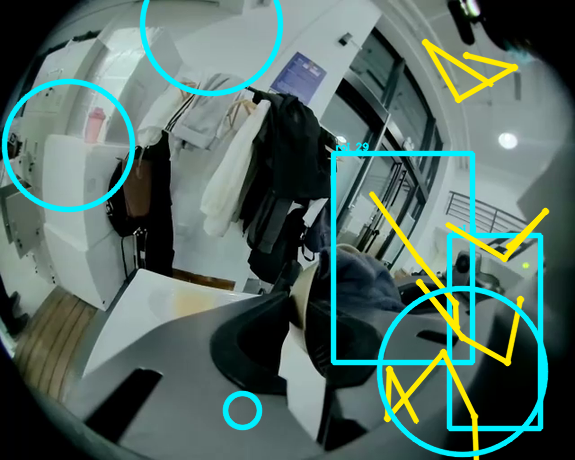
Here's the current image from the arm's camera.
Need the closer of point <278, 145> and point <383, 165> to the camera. point <278, 145>
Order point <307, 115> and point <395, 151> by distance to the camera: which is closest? point <307, 115>
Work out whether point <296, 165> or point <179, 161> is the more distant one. point <179, 161>
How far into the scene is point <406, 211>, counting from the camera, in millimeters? about 2220 mm
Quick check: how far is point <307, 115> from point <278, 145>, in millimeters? about 262 mm
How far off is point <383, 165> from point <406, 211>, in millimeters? about 1243 mm
